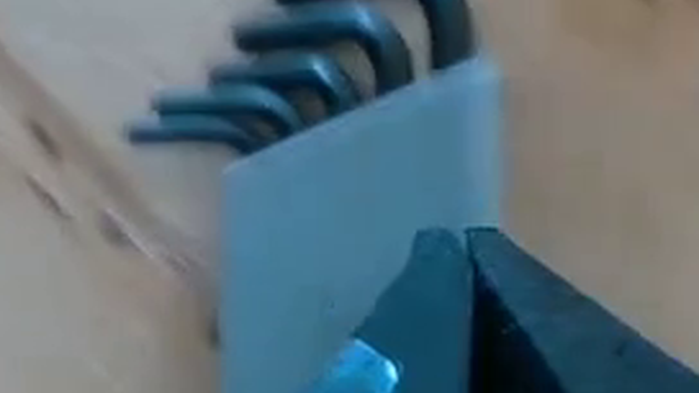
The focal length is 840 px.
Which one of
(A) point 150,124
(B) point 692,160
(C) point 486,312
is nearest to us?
(C) point 486,312

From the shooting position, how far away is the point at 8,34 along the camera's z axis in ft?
0.499

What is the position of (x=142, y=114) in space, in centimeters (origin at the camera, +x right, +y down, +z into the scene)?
(-3.6, -1.5, 14.6)

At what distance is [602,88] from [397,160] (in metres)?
0.034

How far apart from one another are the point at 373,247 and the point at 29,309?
2.53 inches

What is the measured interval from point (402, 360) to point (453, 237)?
0.033m

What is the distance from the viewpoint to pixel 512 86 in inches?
5.15

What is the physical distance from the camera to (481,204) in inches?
5.11

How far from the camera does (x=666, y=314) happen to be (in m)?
0.126

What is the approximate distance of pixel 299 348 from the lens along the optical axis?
138 mm

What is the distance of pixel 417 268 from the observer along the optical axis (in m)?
0.091

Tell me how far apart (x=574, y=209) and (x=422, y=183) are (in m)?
0.024

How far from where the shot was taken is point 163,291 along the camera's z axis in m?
0.146

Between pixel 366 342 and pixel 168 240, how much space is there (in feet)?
0.257

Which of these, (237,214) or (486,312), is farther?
(237,214)

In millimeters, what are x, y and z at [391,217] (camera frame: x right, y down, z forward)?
(7, 3, 133)

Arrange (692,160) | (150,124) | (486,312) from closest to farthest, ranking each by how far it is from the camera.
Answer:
(486,312), (692,160), (150,124)

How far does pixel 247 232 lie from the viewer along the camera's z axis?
14.0 centimetres

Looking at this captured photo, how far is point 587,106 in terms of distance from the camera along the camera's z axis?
0.128 meters

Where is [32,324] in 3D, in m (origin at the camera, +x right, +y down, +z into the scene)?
(-0.056, 0.022, 0.152)

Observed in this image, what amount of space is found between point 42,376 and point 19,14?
0.065 m

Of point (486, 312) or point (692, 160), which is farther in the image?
point (692, 160)
